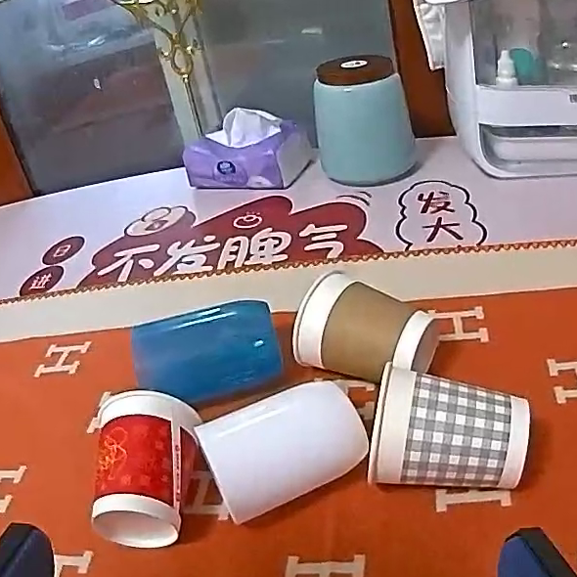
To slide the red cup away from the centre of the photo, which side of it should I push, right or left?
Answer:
right
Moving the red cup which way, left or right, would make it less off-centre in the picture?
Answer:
right
